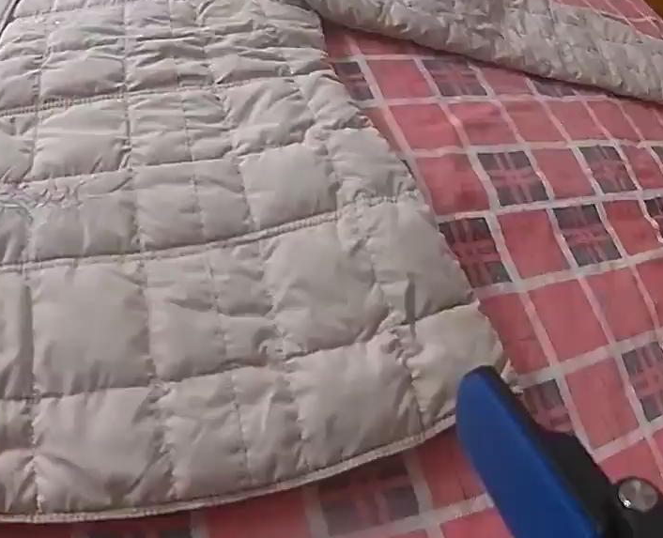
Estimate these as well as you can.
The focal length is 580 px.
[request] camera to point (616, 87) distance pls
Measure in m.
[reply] 0.446
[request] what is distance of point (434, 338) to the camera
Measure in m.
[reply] 0.255
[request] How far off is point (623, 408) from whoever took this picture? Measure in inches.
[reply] 11.1
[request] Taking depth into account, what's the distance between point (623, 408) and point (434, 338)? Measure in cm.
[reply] 12.8
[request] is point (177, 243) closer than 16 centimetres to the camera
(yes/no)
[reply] no
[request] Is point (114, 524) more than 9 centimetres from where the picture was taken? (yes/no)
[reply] yes
